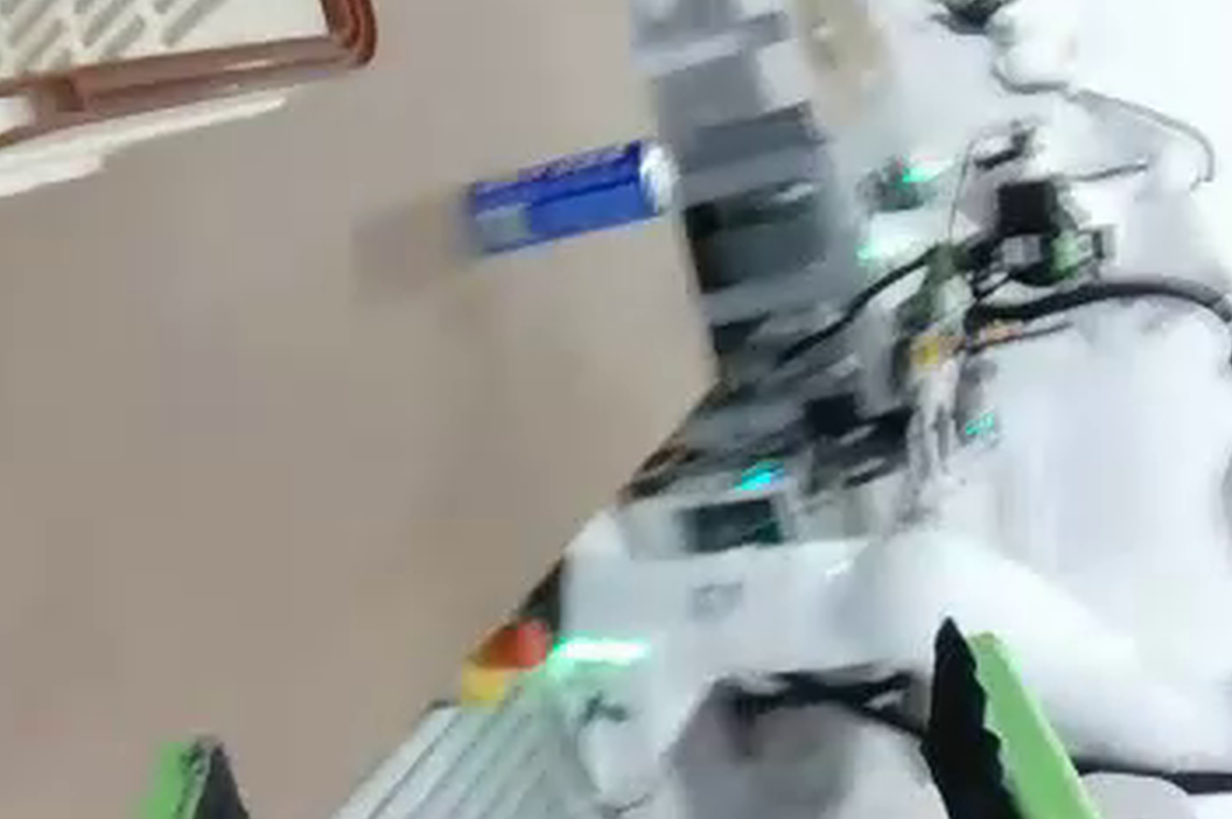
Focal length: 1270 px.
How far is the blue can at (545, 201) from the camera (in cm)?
84.1
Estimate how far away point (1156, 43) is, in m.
3.759
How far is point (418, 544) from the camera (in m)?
0.731
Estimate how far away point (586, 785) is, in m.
1.115
